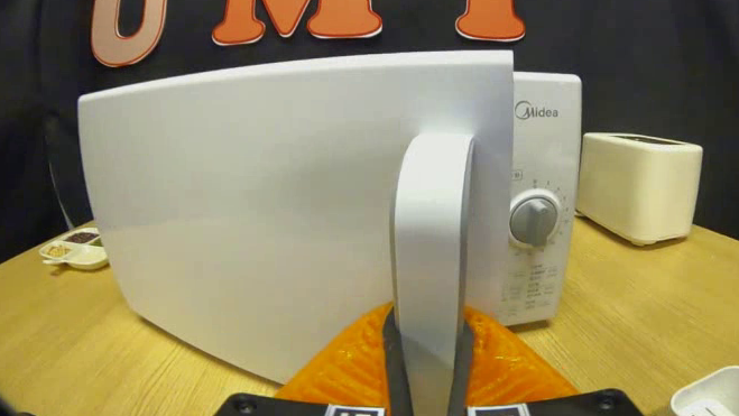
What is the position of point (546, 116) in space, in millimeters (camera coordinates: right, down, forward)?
(125, -71, 223)

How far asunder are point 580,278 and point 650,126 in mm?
441

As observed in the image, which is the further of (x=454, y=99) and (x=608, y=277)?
(x=608, y=277)

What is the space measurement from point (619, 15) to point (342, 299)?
775 millimetres

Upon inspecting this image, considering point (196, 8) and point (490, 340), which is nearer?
point (490, 340)

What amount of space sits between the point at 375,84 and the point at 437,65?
2.3 cm

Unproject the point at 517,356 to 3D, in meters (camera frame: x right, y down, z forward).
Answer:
(0.045, 0.056, 0.100)

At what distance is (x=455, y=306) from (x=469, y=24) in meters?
0.68

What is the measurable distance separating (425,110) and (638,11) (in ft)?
2.47

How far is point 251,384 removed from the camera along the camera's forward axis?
0.24m

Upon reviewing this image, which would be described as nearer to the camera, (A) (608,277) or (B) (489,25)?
(A) (608,277)

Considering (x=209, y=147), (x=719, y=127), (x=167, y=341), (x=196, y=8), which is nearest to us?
(x=209, y=147)

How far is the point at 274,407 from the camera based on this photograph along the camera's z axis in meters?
0.08

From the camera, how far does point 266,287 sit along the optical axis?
164mm

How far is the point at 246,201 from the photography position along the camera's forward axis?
147 millimetres

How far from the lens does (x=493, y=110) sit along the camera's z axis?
0.361ft

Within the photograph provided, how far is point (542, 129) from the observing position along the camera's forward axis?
0.744ft

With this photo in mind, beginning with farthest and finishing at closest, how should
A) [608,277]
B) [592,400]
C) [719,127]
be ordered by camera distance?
1. [719,127]
2. [608,277]
3. [592,400]

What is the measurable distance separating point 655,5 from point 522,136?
67.8 centimetres

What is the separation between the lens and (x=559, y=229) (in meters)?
0.25

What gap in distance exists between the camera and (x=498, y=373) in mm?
93

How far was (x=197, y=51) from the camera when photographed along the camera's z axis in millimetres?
650

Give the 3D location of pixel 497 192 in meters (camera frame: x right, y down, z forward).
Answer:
(0.044, -0.005, 0.119)
